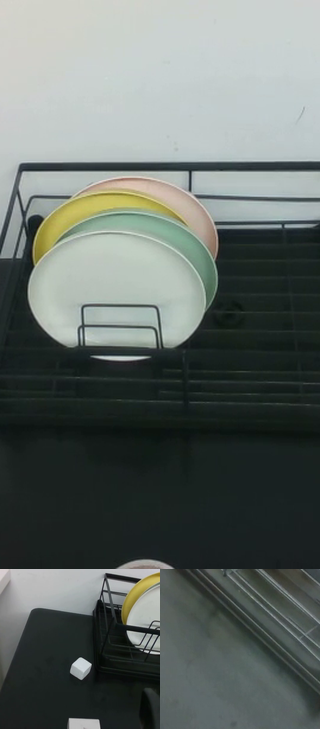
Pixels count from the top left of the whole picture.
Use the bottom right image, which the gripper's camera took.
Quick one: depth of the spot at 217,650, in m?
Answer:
0.501 m.
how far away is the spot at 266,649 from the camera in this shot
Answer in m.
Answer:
0.522 m.
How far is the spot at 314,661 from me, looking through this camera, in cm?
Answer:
50.9 cm.
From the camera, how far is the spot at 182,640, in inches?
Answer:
19.5 in.
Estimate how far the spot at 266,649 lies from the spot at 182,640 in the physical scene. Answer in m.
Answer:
0.101 m.
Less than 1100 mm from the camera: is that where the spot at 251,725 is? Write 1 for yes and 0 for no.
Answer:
1
